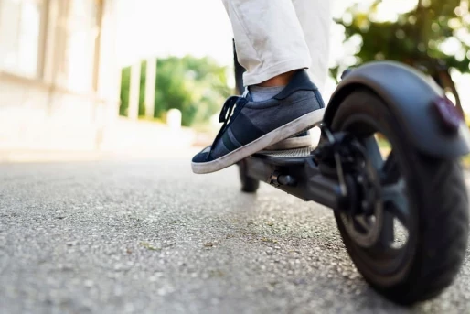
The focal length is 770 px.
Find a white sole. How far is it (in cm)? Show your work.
Position in the image: (261, 143)
Endpoints: (193, 172), (325, 110)
Apparent size = sqrt((325 - 193)^2 + (172 - 110)^2) = 146 px
Real size: about 24.2 cm
Depth = focal length * real size / apparent size = 770 * 24.2 / 146 = 127.6 cm
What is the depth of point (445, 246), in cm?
95.7
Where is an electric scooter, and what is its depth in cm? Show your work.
Position in the image: (384, 177)
Endpoints: (234, 50), (443, 288)
Apparent size = sqrt((443 - 234)^2 + (288 - 50)^2) = 317 px
Real size: about 41.9 cm
Depth = focal length * real size / apparent size = 770 * 41.9 / 317 = 101.8 cm
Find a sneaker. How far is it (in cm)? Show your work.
Position in the image: (261, 124)
Endpoints: (191, 164), (318, 91)
Apparent size = sqrt((318 - 191)^2 + (164 - 91)^2) = 146 px
Real size: about 24.5 cm
Depth = focal length * real size / apparent size = 770 * 24.5 / 146 = 129.2 cm
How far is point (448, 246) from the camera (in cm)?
95.8
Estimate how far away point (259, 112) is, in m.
1.286
